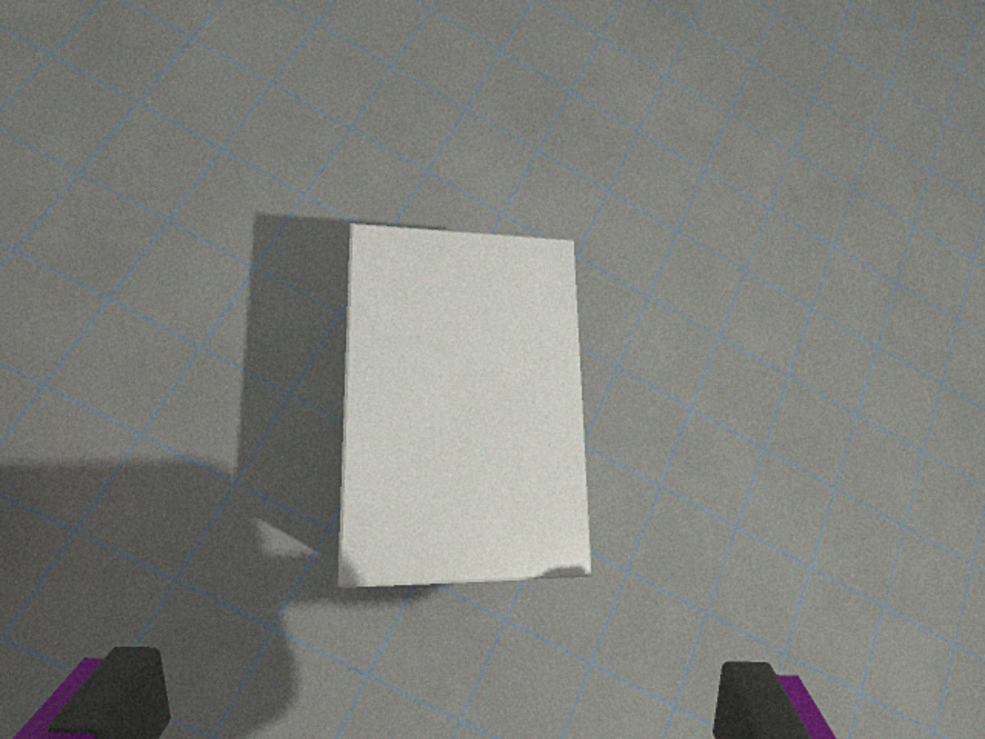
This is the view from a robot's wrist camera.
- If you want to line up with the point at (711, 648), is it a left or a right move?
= right
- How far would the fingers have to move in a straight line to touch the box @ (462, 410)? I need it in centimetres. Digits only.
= 6.7
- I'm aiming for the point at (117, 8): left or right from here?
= left
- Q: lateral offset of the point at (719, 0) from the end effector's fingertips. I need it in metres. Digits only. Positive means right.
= 0.119
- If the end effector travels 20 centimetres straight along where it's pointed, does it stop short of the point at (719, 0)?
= yes
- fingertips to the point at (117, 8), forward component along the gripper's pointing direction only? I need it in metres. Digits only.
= 0.175
